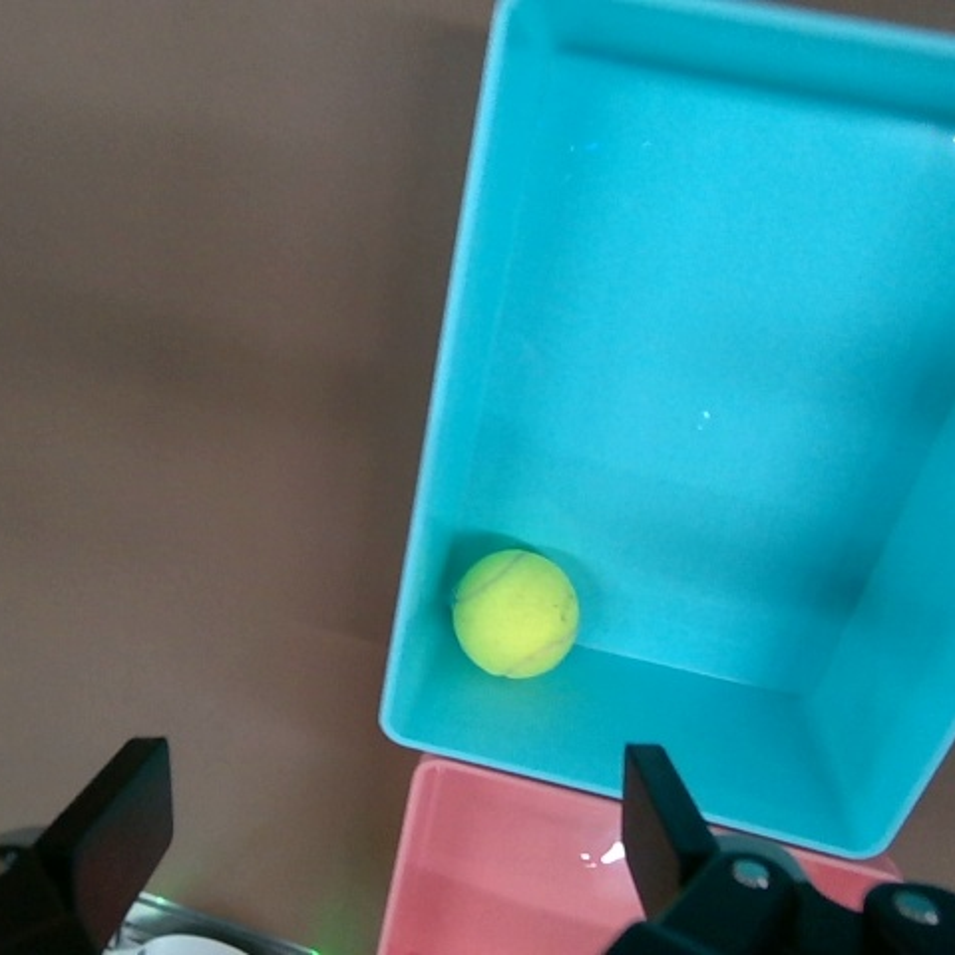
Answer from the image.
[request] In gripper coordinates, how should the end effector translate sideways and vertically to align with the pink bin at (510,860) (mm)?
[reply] right by 52 / down by 237
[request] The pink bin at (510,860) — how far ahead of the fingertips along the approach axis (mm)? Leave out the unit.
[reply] 329
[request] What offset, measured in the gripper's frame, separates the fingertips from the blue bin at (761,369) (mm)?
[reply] right by 155 / up by 89 / forward by 203
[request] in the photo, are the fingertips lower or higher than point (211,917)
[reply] higher
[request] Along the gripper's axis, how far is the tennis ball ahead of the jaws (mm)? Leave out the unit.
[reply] 206
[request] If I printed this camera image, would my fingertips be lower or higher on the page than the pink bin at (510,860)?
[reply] higher
